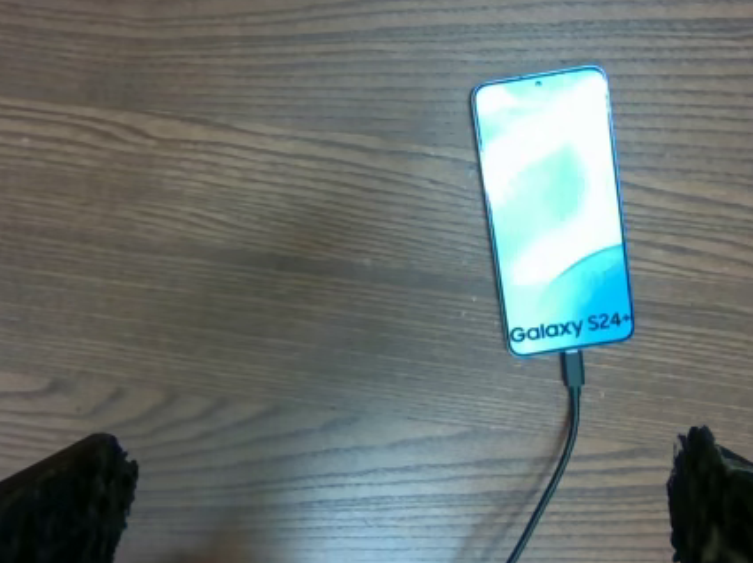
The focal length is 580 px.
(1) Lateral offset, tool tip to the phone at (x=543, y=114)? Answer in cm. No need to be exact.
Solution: I'd say 7 centimeters to the right.
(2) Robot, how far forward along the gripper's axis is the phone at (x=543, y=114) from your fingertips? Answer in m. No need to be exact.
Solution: Around 0.25 meters to go.
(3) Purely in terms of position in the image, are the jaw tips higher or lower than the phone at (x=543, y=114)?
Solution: In the image, the jaw tips appear lower than the phone at (x=543, y=114).
